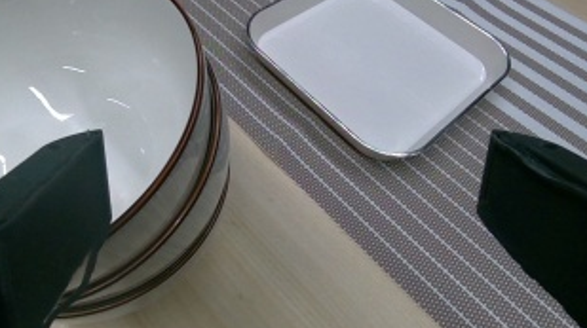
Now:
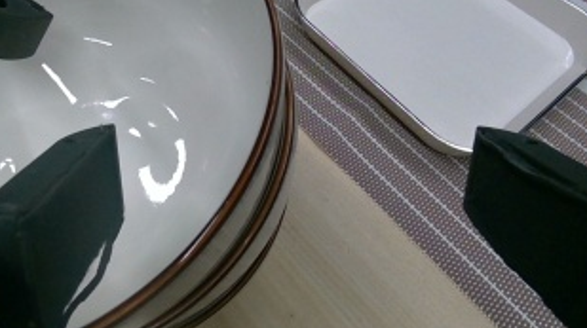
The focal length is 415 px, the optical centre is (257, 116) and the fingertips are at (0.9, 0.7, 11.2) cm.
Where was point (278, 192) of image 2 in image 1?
[206, 179]
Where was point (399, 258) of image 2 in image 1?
[333, 247]
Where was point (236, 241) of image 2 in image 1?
[171, 218]
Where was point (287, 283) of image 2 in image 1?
[237, 270]
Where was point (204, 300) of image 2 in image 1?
[149, 266]
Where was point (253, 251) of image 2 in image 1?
[191, 228]
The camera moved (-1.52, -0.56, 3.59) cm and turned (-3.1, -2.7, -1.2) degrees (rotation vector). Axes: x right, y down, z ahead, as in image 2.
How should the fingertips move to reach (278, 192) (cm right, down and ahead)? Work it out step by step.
Match in image 1: (206, 179)
Lens distortion: small
Without the rotation = (206, 179) rotated by (3.1, 2.7, 1.2) degrees = (225, 155)
Parallax in x = 225 - 278 = -53 px
Pixels from centre = 225 - 257 = -32 px
Depth = (focal length * move right - pixels from centre * move ahead) / parallax = (415 * (-1.52) - (-32) * 3.59) / (-53) = (-630.8 - (-114.88)) / (-53) = -515.92 / (-53) = 9.7 cm
Right of the camera = (x - centre x) * depth / focal length = (278 - 257) * 9.7 / 415 = 0.5 cm
Down from the camera = (y - centre y) * depth / focal length = (192 - 116) * 9.7 / 415 = 1.8 cm
From the fingertips = (right, down, depth) - fingertips = (0.5, 1.8, 9.7) - (0.9, 0.7, 11.2) = (-0.4, 1.1, -1.5) cm
If I closed now, would that point be between the fingertips? yes
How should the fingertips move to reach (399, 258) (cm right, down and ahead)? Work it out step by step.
Match in image 1: (333, 247)
Lens distortion: small
Without the rotation = (333, 247) rotated by (3.1, 2.7, 1.2) degrees = (350, 226)
Parallax in x = 350 - 399 = -49 px
Pixels from centre = 350 - 257 = 93 px
Depth = (focal length * move right - pixels from centre * move ahead) / parallax = (415 * (-1.52) - 93 * 3.59) / (-49) = (-630.8 - 333.87) / (-49) = -964.67 / (-49) = 19.7 cm
Right of the camera = (x - centre x) * depth / focal length = (399 - 257) * 19.7 / 415 = 6.7 cm
Down from the camera = (y - centre y) * depth / focal length = (258 - 116) * 19.7 / 415 = 6.7 cm
From the fingertips = (right, down, depth) - fingertips = (6.7, 6.7, 19.7) - (0.9, 0.7, 11.2) = (5.8, 6.0, 8.5) cm
If I closed now, would that point be between the fingertips? no
